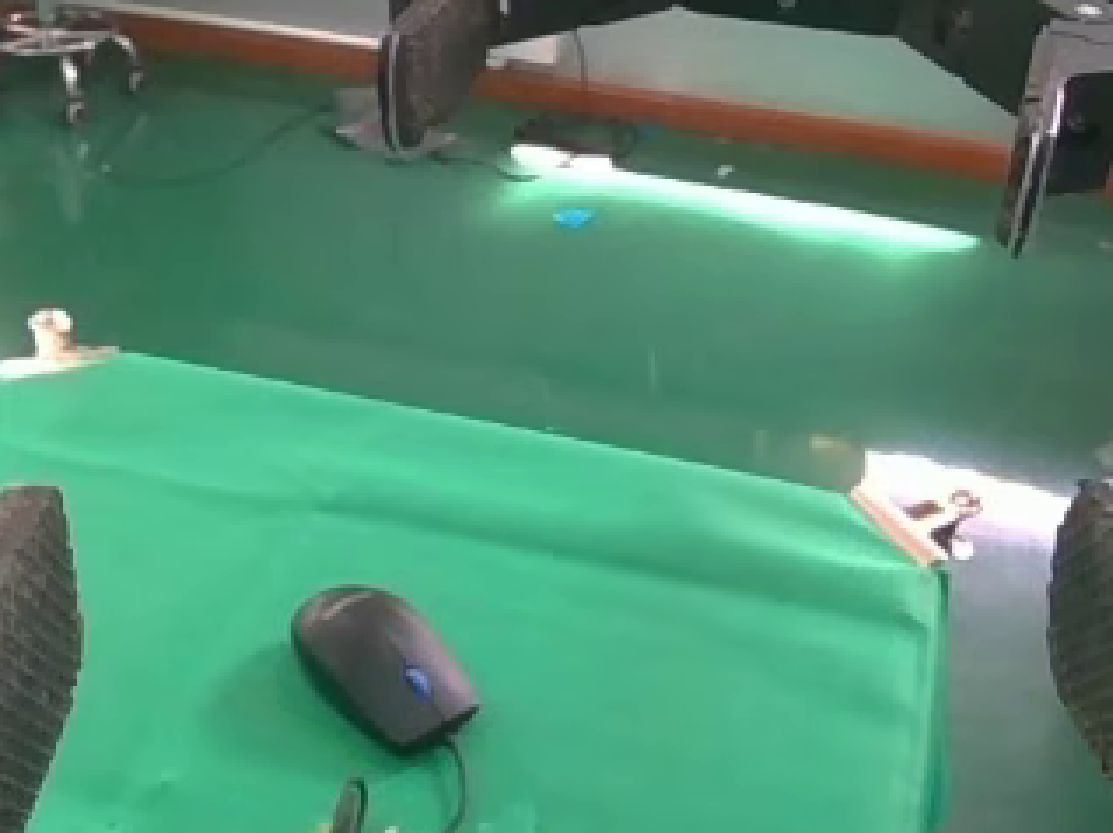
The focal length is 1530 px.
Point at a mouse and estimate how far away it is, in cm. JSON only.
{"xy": [386, 666], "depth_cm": 70.8}
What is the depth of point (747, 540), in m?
0.842
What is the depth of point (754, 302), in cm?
267.3
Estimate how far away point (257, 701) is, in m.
0.722
